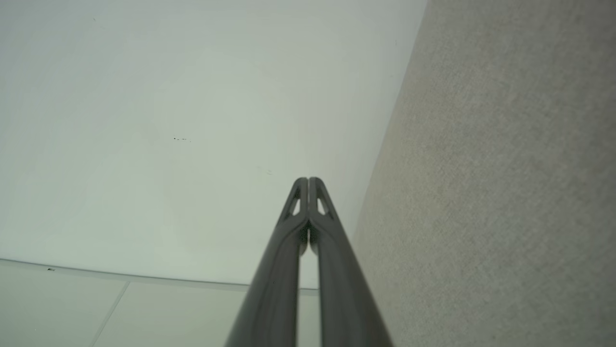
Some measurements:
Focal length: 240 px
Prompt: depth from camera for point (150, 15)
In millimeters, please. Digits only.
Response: 473

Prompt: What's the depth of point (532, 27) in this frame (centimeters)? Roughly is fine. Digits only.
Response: 14

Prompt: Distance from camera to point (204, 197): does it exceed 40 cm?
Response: Yes

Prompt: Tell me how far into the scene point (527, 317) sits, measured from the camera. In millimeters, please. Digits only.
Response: 135

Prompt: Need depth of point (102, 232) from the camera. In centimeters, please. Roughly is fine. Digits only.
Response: 84

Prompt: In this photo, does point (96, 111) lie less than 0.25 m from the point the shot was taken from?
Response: No

